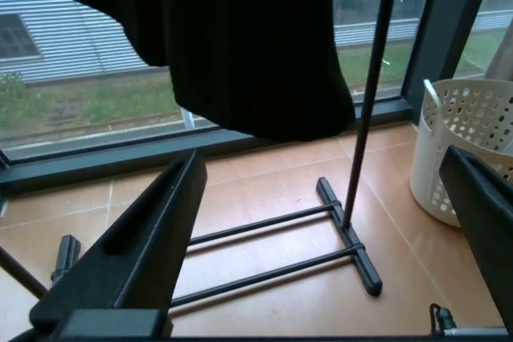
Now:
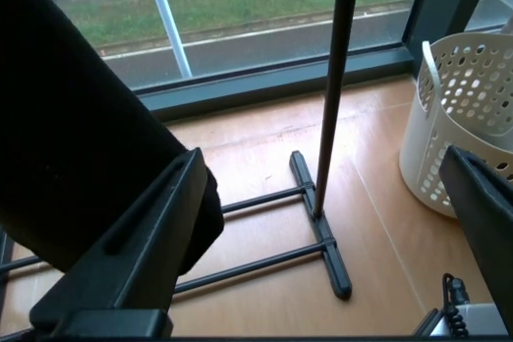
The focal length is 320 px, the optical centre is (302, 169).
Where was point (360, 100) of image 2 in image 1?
[370, 141]
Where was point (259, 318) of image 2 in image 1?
[302, 313]
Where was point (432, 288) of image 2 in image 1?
[452, 285]
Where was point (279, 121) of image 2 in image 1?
[303, 157]
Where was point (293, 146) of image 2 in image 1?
[319, 174]
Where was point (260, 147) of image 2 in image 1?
[289, 177]
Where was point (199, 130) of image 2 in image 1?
[232, 165]
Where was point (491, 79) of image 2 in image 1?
[478, 115]
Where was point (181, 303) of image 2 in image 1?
[230, 301]
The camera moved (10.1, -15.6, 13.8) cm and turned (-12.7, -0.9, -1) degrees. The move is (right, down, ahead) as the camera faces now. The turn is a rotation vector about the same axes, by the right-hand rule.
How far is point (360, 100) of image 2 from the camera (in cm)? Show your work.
Same point in image 1: (370, 141)
Lens distortion: small
Corrected for the turn = (370, 141) rotated by (12.7, 0.9, 1) degrees = (380, 68)
Disparity in y = 68 - 100 = -32 px
Pixels from centre = 68 - 169 = -101 px
Depth = (focal length * move down - pixels from centre * move ahead) / disparity = (320 * (-15.6) - (-101) * 13.8) / (-32) = (-4992 - (-1393.8)) / (-32) = -3598.2 / (-32) = 112.4 cm
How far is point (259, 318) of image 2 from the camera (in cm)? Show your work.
Same point in image 1: (302, 313)
Lens distortion: small
Corrected for the turn = (302, 313) rotated by (12.7, 0.9, 1) degrees = (305, 234)
Disparity in y = 234 - 318 = -84 px
Pixels from centre = 234 - 169 = 65 px
Depth = (focal length * move down - pixels from centre * move ahead) / disparity = (320 * (-15.6) - 65 * 13.8) / (-84) = (-4992 - 897) / (-84) = -5889 / (-84) = 70.1 cm
